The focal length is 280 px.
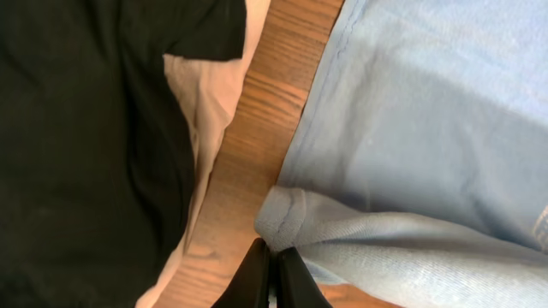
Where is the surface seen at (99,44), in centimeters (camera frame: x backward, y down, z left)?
(-16.3, -6.5, 10.4)

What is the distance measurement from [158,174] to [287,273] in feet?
0.479

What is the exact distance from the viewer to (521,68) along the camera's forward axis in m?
0.226

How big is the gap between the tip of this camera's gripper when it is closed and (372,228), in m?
0.111

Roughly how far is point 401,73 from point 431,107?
0.039m

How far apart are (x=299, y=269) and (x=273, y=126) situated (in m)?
0.172

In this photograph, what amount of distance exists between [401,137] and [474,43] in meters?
0.094

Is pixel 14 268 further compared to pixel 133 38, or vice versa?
pixel 14 268

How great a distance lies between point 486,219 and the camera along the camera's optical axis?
0.248m

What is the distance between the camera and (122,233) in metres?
0.201

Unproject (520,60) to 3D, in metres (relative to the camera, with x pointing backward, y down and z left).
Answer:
(-0.225, -0.077, -0.200)

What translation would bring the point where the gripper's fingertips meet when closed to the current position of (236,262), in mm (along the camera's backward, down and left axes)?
(-162, 66, 34)

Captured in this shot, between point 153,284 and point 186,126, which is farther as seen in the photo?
point 153,284

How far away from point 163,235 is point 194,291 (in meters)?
0.085

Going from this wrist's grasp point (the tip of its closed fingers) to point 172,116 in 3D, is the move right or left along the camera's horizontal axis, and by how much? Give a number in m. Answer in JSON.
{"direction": "left", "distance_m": 0.066}

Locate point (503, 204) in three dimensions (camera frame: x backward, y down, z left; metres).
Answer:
(-0.246, 0.044, -0.204)

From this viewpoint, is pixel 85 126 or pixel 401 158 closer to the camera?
pixel 85 126

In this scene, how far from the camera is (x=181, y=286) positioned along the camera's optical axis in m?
0.260

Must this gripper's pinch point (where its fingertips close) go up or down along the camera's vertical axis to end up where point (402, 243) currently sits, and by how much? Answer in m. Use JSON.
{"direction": "down", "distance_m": 0.027}

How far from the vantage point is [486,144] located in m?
0.237

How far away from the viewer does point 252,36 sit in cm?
20.6

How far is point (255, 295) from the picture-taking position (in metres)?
0.058

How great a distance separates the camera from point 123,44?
0.168 m

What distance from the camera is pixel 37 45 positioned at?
0.172 metres

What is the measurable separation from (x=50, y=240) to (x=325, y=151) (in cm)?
22.5
